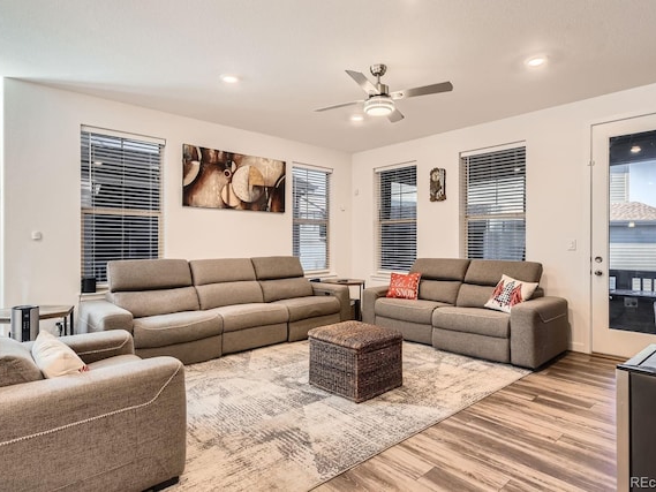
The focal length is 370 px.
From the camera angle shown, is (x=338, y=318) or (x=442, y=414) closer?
(x=442, y=414)

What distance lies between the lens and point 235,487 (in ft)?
5.97

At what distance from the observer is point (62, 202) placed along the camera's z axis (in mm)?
3855

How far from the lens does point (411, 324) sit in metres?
4.43

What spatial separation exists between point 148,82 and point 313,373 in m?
3.10

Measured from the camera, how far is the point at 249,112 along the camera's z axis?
14.5ft

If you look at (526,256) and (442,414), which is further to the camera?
(526,256)

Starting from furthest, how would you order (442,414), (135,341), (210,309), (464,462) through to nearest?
(210,309) > (135,341) > (442,414) > (464,462)

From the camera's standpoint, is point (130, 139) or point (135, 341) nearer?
point (135, 341)

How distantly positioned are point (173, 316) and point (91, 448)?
2.23 metres

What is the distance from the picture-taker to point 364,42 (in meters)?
2.79

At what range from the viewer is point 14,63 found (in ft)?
10.6

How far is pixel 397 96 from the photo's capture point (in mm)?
2985

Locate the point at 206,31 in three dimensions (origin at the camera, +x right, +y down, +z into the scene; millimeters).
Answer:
(-863, -1531, 2686)

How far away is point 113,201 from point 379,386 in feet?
11.4

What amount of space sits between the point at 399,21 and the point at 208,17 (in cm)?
129

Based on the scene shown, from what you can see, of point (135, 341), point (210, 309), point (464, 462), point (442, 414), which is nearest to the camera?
point (464, 462)

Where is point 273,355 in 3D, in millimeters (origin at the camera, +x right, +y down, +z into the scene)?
(-573, 1161, 3974)

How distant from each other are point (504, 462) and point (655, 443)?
3.24 feet

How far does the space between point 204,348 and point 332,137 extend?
3.41 metres

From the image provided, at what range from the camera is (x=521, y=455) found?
207 centimetres

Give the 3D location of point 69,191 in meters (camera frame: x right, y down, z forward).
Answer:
(-2.65, -0.56, 3.90)

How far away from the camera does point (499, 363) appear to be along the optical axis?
3648 millimetres
